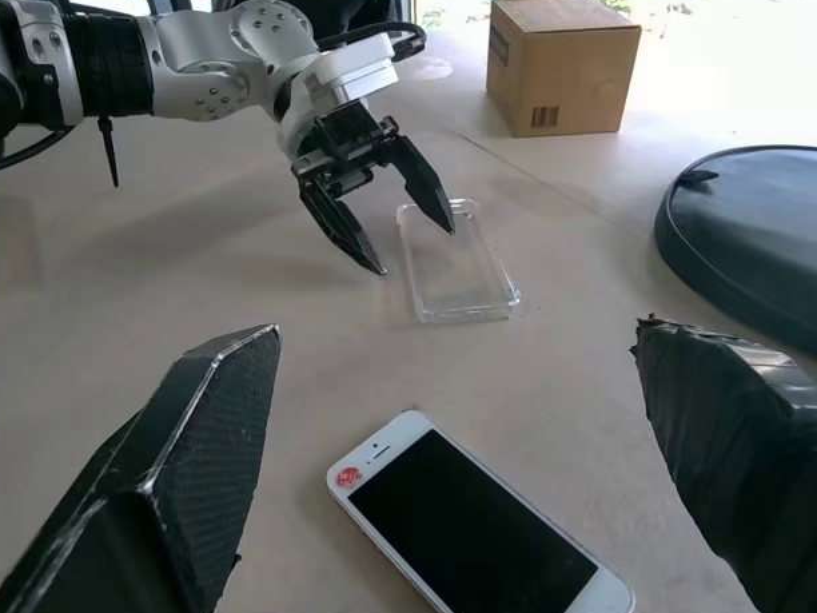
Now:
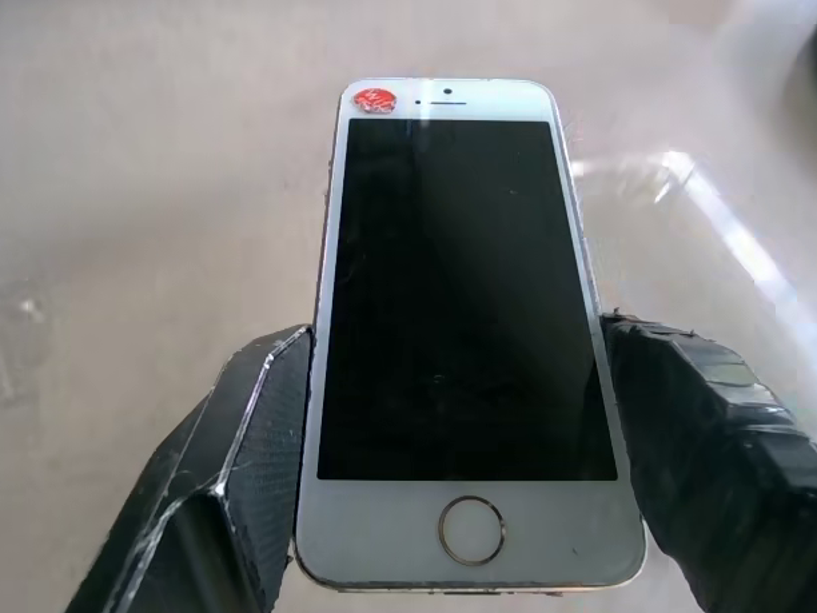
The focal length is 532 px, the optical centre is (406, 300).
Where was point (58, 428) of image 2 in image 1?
[236, 583]
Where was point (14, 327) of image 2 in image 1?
hidden
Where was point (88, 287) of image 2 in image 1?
hidden
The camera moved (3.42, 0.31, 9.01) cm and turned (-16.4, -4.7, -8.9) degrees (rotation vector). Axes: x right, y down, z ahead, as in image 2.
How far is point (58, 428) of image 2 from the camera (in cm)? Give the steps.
Same point in image 1: (236, 583)
Lens distortion: small
Corrected for the turn = (236, 583) rotated by (16.4, 4.7, 8.9) degrees = (271, 384)
Shift in x = 271 - 58 = 213 px
Pixels from centre = 271 - 406 = -135 px
Depth = (focal length * move right - pixels from centre * move ahead) / shift = (532 * 3.42 - (-135) * 9.01) / 213 = (1819.44 - (-1216.35)) / 213 = 3035.79 / 213 = 14.3 cm
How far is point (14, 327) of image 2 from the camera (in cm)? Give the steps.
Same point in image 1: hidden, so can't triangulate
Depth by eye: about 15.8 cm
